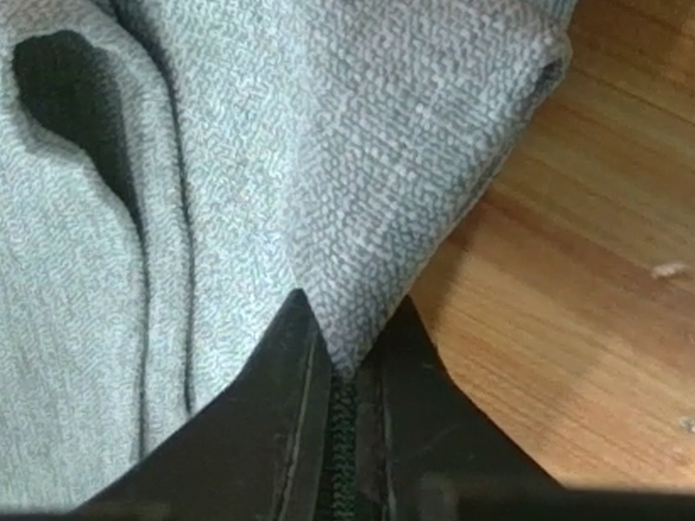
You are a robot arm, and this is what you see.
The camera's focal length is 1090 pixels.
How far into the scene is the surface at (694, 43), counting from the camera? Roughly 12.3 centimetres
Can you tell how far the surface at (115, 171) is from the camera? Roughly 17.2 centimetres
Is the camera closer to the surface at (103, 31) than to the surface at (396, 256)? No
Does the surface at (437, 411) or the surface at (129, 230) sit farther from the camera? The surface at (129, 230)
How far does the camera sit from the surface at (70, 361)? Roughly 21.0 centimetres
